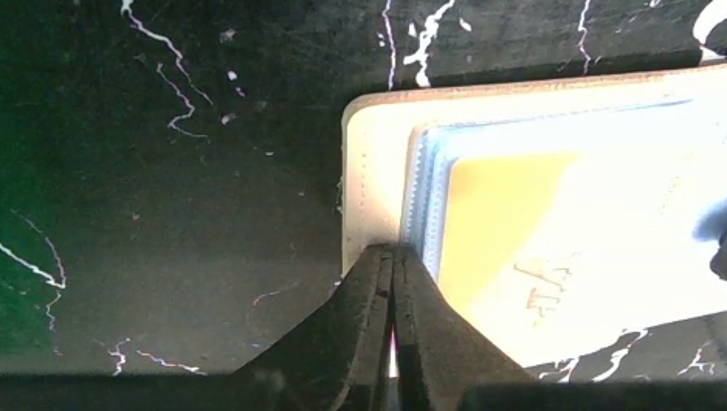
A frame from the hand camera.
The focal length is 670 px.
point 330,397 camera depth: 7.1 centimeters
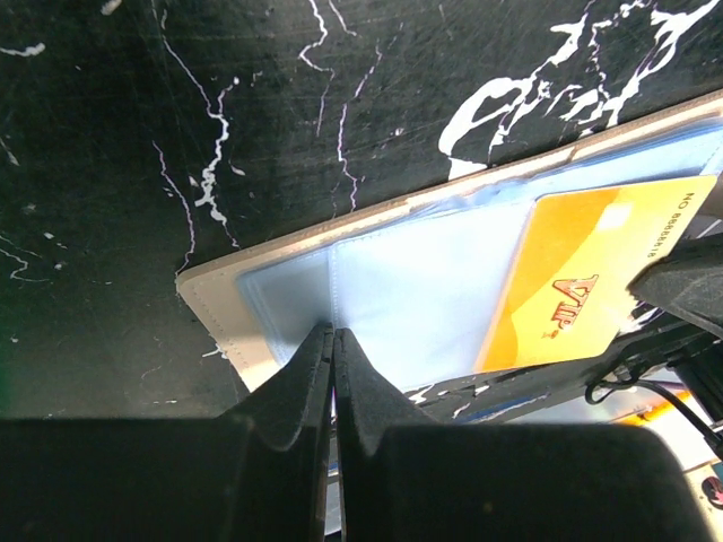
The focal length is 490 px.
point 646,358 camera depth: 39.3 centimeters
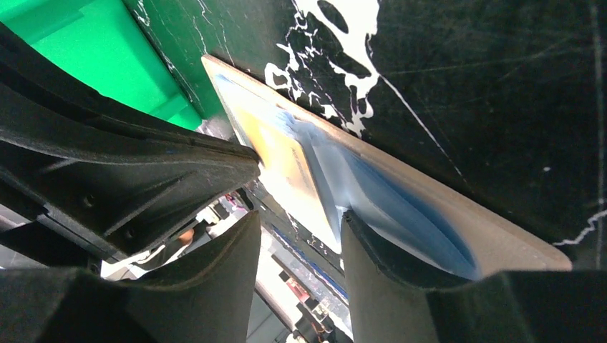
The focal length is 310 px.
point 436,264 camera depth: 10.4 centimeters
